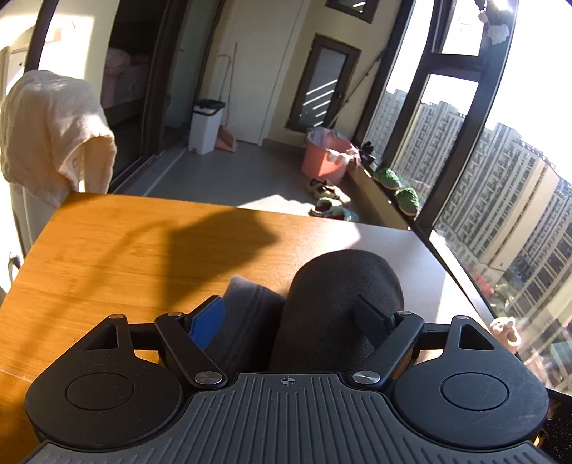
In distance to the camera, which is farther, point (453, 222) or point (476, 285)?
point (453, 222)

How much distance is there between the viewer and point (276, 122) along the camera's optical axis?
2303 mm

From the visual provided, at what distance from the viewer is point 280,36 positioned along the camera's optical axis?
1788 mm

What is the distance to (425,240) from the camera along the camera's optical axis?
4.006 ft

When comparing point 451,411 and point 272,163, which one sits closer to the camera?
point 451,411

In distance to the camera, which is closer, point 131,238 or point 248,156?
point 131,238

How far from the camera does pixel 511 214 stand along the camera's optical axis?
33.38 inches

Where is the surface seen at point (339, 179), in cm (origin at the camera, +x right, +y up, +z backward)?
(40.3, 42.8, -196.9)

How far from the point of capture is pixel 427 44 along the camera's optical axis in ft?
4.19

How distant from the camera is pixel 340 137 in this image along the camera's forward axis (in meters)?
2.12

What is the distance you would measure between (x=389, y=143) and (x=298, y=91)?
3.198ft

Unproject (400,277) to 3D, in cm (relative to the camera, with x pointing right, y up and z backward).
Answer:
(16.1, -5.9, -34.9)

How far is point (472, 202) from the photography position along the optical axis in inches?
41.61

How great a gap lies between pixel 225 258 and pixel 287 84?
2.28 m

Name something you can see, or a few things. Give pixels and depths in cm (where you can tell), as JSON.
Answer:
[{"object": "wooden table", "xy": [125, 250], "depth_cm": 24.1}, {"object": "pink bucket", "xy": [325, 154], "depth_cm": 183.4}, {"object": "white bin", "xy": [205, 125], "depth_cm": 169.7}, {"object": "large window", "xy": [500, 178]}, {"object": "dark grey rolled garment", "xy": [343, 285], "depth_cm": 15.2}, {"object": "cream towel", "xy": [53, 131]}]

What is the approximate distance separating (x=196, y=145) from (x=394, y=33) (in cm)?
200.9

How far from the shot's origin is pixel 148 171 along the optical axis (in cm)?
138.3

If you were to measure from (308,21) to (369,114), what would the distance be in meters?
1.04
